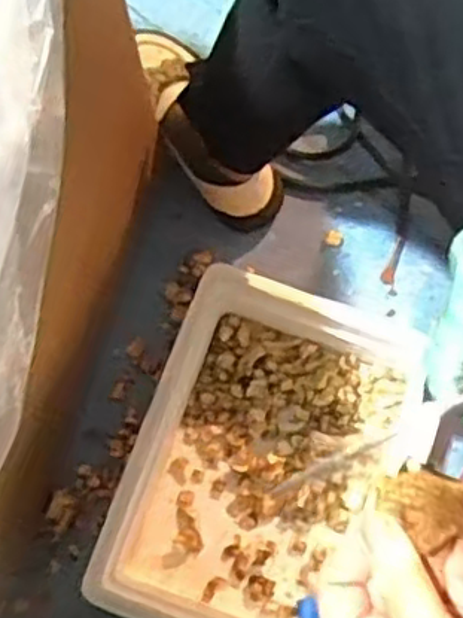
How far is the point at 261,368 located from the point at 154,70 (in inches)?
11.43

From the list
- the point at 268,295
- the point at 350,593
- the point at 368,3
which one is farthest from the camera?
the point at 268,295

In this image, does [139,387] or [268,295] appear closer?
[268,295]

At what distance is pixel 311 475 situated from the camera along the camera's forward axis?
76.5cm

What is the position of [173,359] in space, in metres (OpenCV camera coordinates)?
(-0.053, 0.046, 0.772)

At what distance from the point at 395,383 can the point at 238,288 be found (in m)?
0.174

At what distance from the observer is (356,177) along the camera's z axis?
83.1 centimetres

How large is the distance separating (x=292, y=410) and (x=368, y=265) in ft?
0.543

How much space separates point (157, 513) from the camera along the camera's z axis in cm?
77.2

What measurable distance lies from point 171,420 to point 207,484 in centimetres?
6.7

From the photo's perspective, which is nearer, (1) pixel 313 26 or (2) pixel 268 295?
(1) pixel 313 26

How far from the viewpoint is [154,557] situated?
2.485 ft

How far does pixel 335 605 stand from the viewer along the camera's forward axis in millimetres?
334

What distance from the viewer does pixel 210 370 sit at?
774 millimetres

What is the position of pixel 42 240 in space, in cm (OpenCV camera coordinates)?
(-6.9, -2.5, 31.5)

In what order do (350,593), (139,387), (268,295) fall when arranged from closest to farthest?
1. (350,593)
2. (268,295)
3. (139,387)

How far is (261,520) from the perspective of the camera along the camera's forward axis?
2.501 feet

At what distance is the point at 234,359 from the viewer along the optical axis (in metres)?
0.776

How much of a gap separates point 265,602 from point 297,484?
0.107 metres

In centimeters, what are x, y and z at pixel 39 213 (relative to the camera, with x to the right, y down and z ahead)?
(-7.0, -3.5, 31.4)

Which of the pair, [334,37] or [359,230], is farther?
[359,230]

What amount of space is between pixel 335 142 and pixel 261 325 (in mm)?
196

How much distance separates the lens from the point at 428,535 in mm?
321
